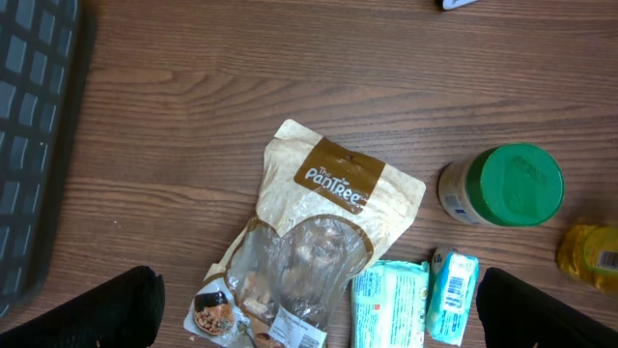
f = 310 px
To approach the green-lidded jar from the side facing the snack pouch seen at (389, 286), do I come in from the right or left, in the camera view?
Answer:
left
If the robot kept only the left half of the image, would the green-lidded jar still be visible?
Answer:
no
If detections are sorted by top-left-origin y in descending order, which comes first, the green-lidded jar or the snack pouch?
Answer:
the snack pouch
